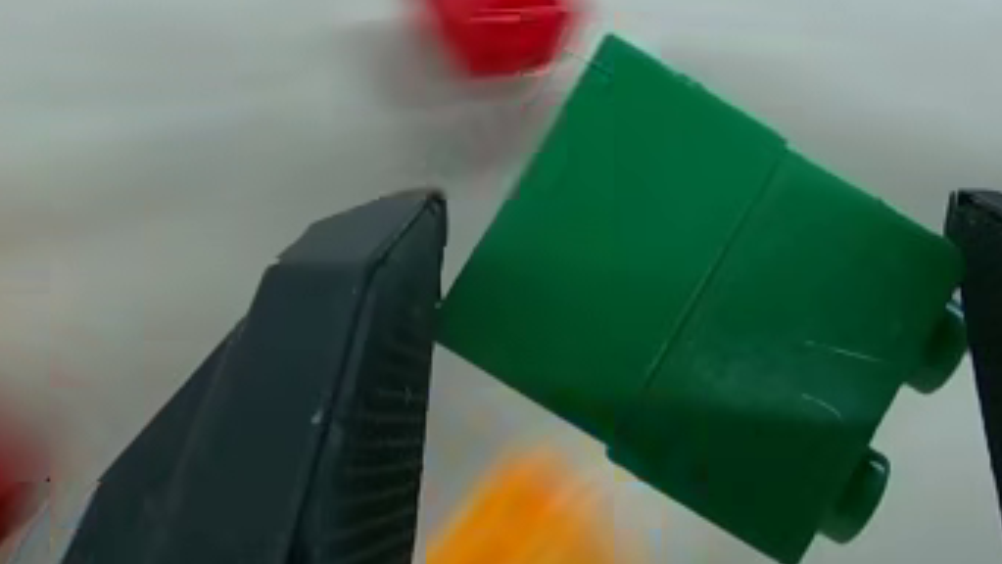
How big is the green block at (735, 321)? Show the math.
Real span: about 3.7 cm
Endpoints: (514, 187), (883, 412)
Span in the image = sqrt((883 - 514)^2 + (412 - 187)^2) = 432 px
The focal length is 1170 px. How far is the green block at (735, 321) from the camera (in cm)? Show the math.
Distance = focal length * real span / span in the image = 1170 * 3.7 / 432 = 10.0 cm
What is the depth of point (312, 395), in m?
0.068
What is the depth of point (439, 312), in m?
0.101
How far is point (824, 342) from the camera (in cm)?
10.0
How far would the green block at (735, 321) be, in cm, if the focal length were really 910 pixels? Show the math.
Distance = focal length * real span / span in the image = 910 * 3.7 / 432 = 7.8 cm
